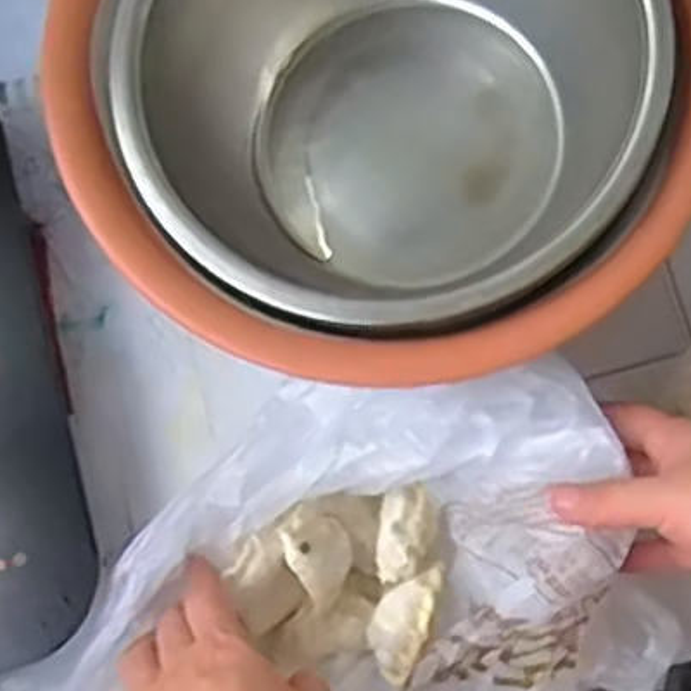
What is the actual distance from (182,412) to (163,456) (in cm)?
2.5

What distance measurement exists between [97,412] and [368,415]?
172mm

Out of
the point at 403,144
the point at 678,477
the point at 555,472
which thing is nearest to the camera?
the point at 678,477

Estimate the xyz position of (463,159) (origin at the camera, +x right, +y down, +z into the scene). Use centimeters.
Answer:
(6.2, -9.7, 59.0)

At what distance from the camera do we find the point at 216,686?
446 millimetres

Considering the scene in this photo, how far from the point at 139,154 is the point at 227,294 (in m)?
0.073

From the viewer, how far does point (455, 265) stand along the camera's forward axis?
565 mm

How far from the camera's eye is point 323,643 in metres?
0.541

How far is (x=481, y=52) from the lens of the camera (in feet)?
1.967

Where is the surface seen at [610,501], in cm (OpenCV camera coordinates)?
(10.8, 6.4, 45.1)

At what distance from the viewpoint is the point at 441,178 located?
0.589 m

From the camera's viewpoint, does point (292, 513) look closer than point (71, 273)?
Yes

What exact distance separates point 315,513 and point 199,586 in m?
0.062

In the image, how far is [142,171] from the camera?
492mm

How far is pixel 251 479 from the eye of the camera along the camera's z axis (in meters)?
0.508

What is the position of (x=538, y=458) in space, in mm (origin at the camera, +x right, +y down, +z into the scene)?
(84, 49, 485)

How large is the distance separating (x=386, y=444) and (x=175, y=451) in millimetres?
147

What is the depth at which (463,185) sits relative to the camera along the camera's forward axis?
0.584 m

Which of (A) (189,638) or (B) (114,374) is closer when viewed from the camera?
(A) (189,638)

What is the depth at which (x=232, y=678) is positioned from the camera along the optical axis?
44.9 cm

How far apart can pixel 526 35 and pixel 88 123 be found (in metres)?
0.229

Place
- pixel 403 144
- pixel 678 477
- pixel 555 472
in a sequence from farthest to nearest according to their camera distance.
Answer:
pixel 403 144
pixel 555 472
pixel 678 477

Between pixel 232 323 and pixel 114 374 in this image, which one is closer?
pixel 232 323
